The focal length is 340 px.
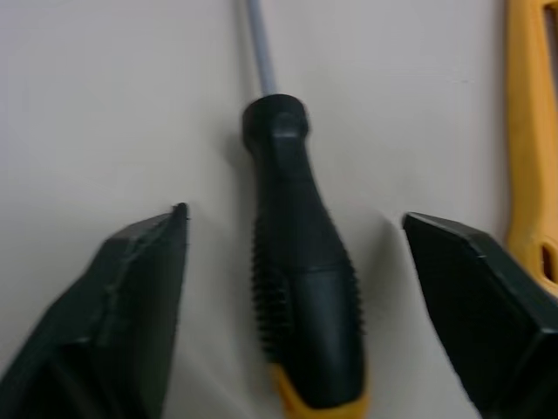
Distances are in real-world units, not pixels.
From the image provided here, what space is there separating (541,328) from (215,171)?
84 millimetres

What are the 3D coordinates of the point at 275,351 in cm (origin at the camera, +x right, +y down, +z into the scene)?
(-0.1, 3.1, 7.4)

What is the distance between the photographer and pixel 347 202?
0.349 feet

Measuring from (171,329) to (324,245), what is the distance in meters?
0.040

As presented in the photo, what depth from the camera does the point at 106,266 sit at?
0.061 metres

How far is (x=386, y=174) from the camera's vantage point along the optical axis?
0.110 m

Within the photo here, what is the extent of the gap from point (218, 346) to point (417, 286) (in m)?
0.058

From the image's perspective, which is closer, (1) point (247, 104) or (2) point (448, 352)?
(2) point (448, 352)

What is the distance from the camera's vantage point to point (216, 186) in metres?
0.101

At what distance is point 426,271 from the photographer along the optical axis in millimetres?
86

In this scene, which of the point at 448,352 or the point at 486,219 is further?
the point at 486,219

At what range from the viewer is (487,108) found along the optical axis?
0.125m

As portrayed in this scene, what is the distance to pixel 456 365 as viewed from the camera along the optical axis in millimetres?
74

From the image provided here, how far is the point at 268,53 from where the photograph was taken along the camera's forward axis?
11.4 centimetres

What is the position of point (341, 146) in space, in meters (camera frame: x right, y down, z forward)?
(0.020, -0.020, 0.111)

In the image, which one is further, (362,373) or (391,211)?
(391,211)

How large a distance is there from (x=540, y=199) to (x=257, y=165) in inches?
3.49
